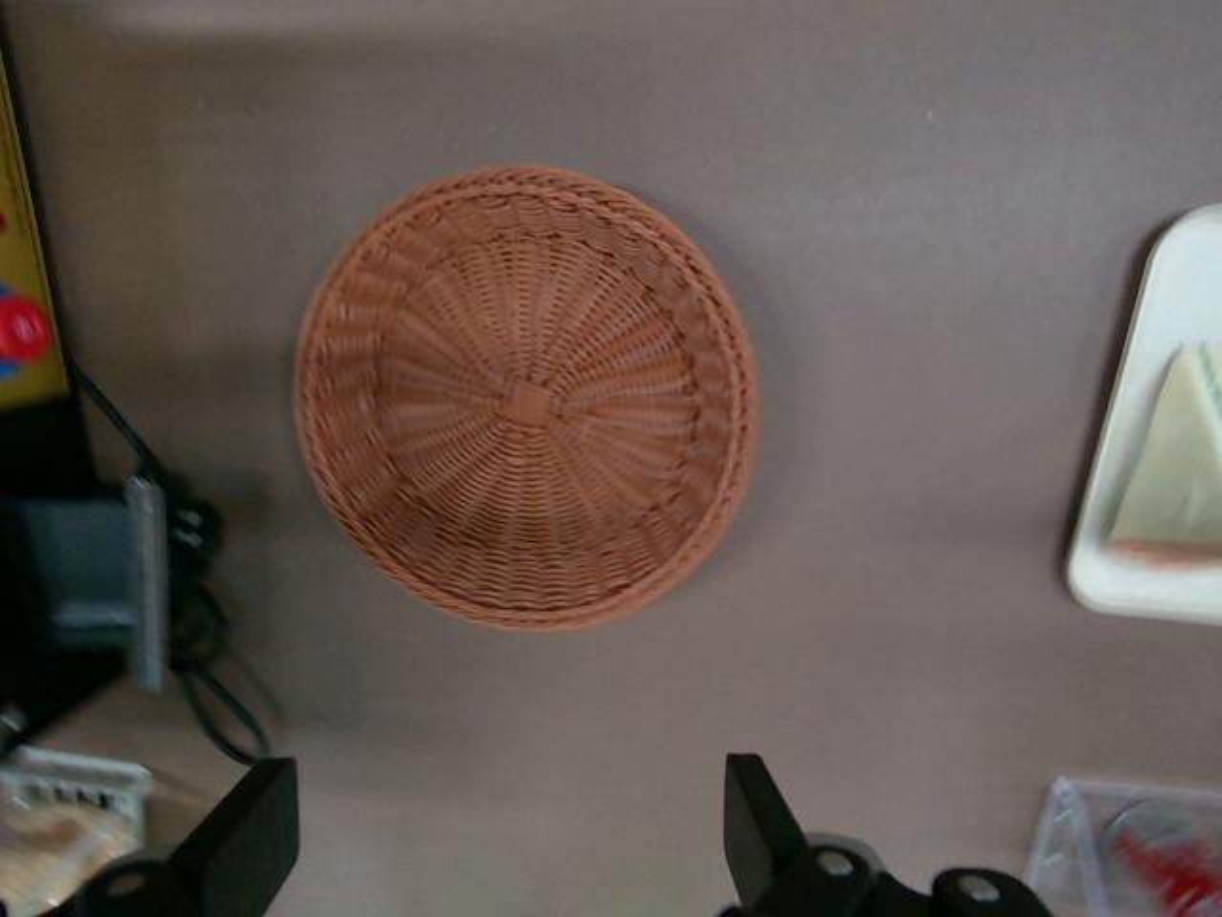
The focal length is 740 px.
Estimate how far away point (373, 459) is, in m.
0.509
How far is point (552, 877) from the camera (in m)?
0.629
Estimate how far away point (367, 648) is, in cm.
58.1
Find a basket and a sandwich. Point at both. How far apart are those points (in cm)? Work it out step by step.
Basket: pixel (527, 390), depth: about 49.6 cm
Sandwich: pixel (1175, 459), depth: about 47.9 cm
Offset across the image: about 42.5 cm
Depth offset = 49.6 - 47.9 = 1.7 cm
Distance = sqrt(offset across the image^2 + depth offset^2) = sqrt(42.5^2 + 1.7^2) = 42.5 cm
